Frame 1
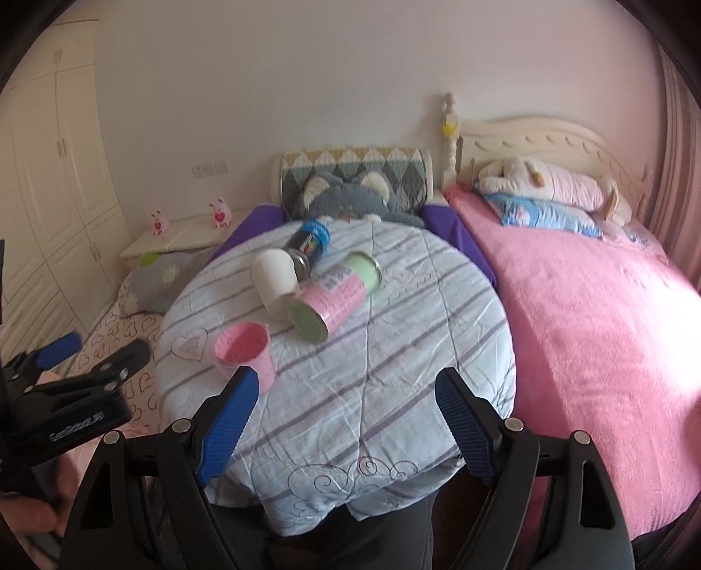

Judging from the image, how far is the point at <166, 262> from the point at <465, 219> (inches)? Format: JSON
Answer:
{"result_in": 54.9}
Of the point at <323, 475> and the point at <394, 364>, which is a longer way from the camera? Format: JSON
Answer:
{"result": "point at <394, 364>"}
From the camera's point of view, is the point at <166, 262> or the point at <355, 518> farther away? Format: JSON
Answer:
{"result": "point at <166, 262>"}
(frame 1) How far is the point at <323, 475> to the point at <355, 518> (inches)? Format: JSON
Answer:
{"result_in": 7.3}
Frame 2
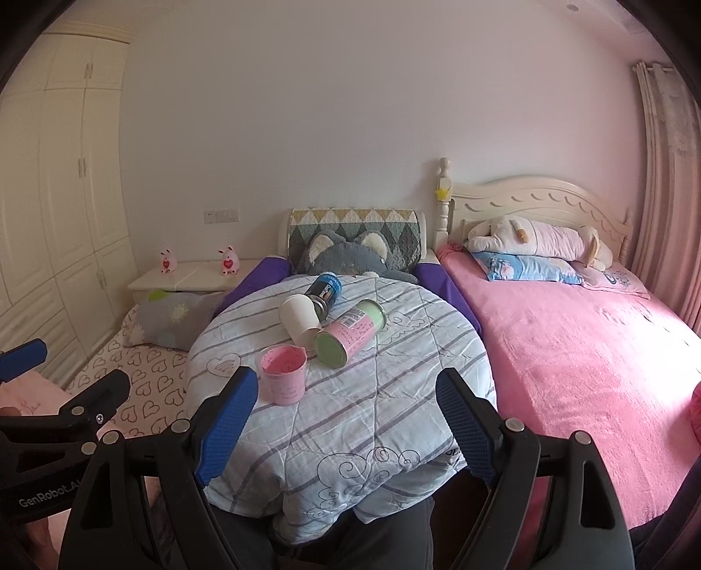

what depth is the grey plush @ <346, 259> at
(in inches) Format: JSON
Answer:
{"result_in": 47.4}
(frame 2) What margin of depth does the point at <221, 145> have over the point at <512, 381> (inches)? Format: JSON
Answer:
{"result_in": 28.2}
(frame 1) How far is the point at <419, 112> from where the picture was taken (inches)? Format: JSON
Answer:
{"result_in": 41.3}
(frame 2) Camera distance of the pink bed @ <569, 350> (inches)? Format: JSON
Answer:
{"result_in": 24.7}
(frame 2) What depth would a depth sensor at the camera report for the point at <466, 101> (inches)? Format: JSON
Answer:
{"result_in": 42.7}
